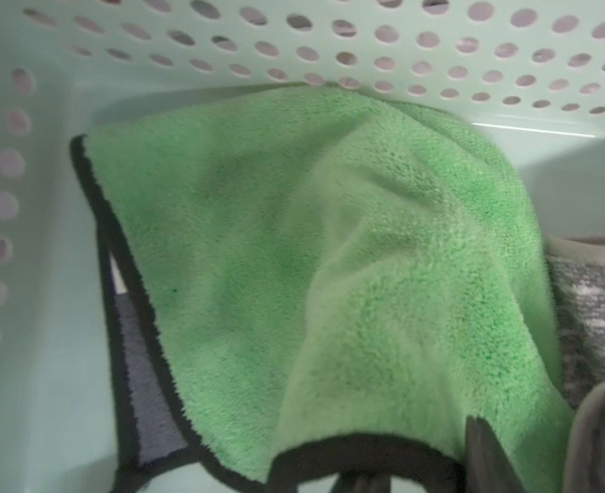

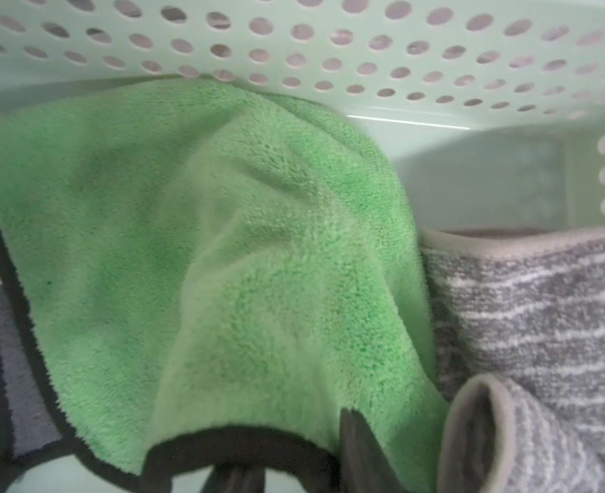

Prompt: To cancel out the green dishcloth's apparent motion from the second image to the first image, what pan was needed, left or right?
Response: Right.

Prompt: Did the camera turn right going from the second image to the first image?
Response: No.

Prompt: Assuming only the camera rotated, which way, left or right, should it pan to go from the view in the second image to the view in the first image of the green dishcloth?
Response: Left.

